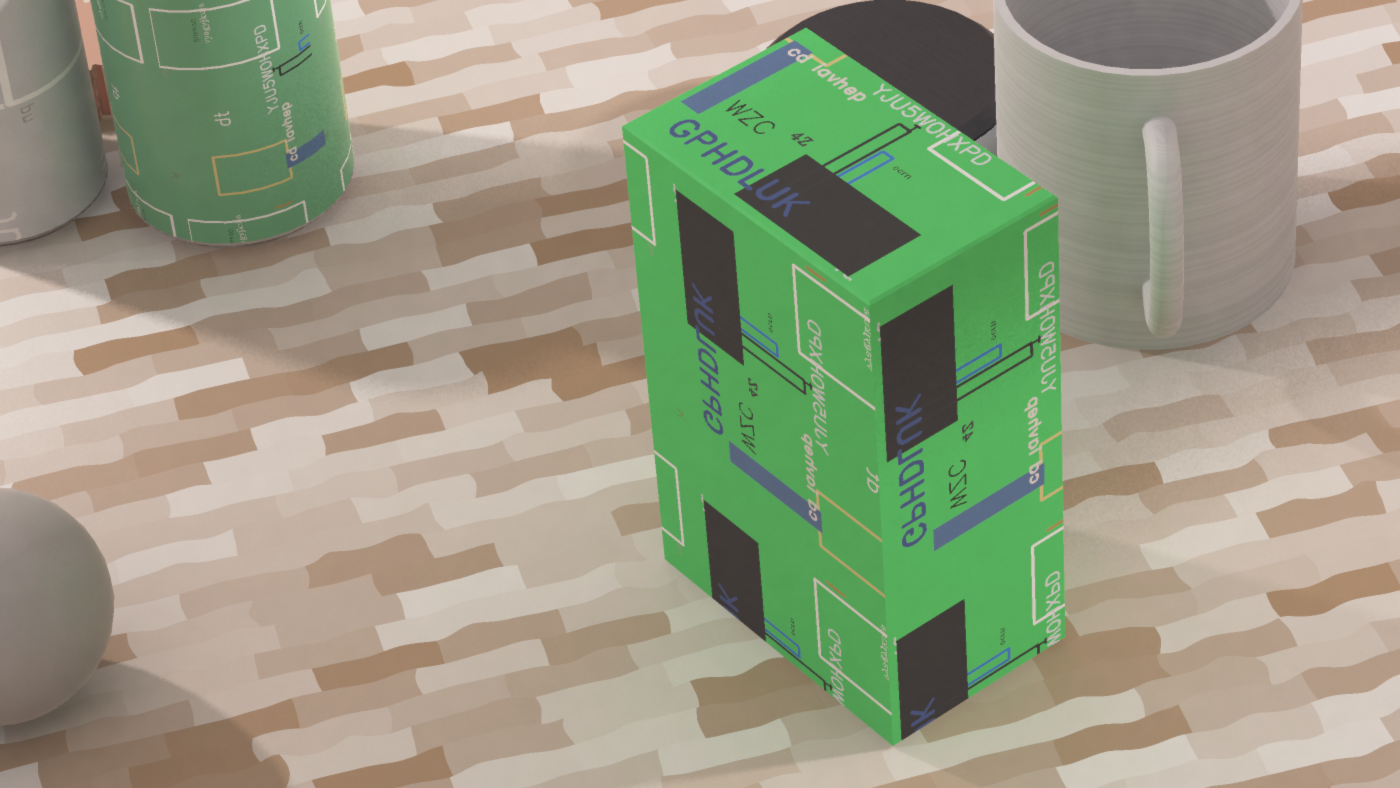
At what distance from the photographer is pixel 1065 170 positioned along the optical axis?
50.67 inches

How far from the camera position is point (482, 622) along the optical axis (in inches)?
49.22

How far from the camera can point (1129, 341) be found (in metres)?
1.320

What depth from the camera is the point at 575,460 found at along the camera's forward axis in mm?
1301

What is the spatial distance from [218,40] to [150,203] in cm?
7.7

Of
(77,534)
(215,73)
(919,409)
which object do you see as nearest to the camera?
(919,409)

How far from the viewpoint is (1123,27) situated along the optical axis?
1.351m

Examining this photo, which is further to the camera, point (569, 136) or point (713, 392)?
point (569, 136)

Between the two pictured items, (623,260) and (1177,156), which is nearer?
(1177,156)

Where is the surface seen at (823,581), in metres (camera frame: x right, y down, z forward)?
(0.034, 0.051, 1.188)

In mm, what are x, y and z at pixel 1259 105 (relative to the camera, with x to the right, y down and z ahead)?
(164, -85, 1274)

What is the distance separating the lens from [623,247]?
1.375 metres

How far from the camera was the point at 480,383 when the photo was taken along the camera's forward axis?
4.364 feet

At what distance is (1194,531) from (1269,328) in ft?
0.308

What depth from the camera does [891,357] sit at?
3.653 ft

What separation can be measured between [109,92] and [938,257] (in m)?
0.367

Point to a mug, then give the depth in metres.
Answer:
[1157,157], 1.248 metres
